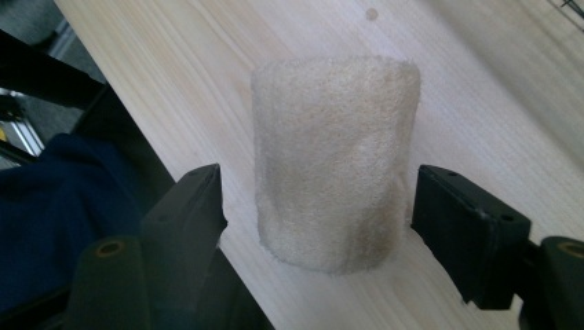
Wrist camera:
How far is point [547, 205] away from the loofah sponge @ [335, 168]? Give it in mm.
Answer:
roughly 104 mm
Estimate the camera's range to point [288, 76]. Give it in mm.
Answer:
roughly 100 mm
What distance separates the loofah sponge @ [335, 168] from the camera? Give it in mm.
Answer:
roughly 100 mm
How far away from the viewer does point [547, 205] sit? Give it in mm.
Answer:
roughly 130 mm
